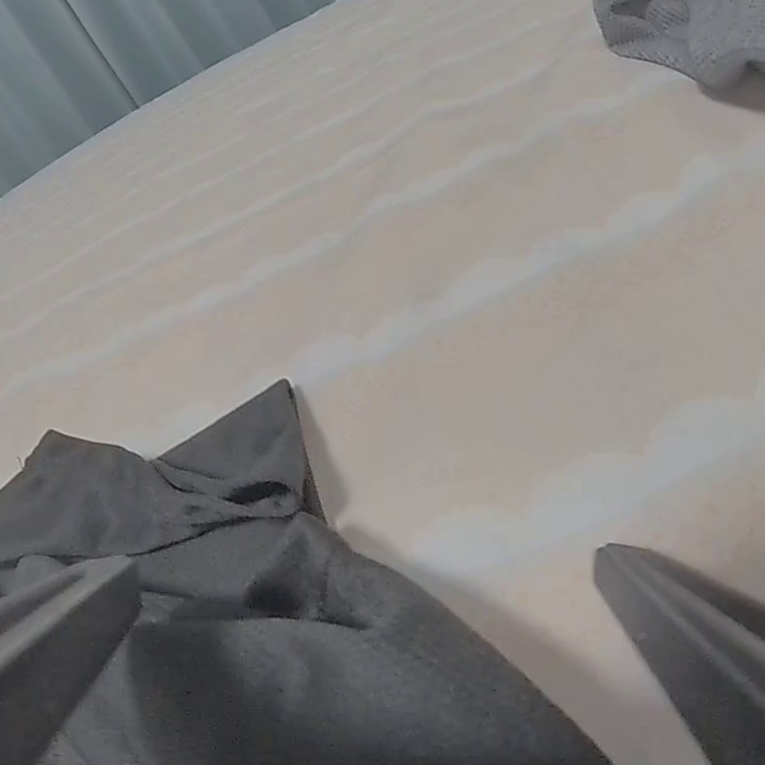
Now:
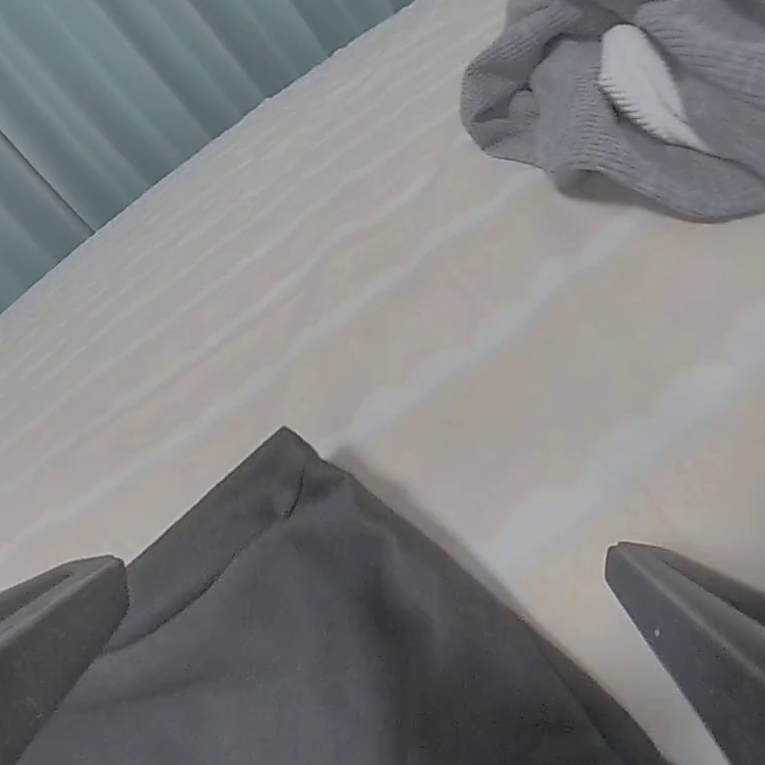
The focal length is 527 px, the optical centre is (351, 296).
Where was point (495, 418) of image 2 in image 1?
[639, 308]
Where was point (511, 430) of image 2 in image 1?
[660, 324]
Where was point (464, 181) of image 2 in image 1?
[588, 73]
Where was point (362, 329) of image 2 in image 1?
[459, 198]
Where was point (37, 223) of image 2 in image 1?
[81, 90]
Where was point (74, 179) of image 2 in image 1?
[128, 51]
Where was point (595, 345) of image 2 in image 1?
[763, 247]
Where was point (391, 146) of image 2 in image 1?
[494, 38]
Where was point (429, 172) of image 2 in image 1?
[543, 61]
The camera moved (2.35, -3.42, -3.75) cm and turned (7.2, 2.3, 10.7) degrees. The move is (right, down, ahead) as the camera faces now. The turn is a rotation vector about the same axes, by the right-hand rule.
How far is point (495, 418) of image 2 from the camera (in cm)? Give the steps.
In image 1: (639, 308)
Lens distortion: too large to triangulate
Estimated depth ≈ 16.7 cm
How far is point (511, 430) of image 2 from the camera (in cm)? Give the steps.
In image 1: (660, 324)
Lens distortion: too large to triangulate
Estimated depth ≈ 16.1 cm
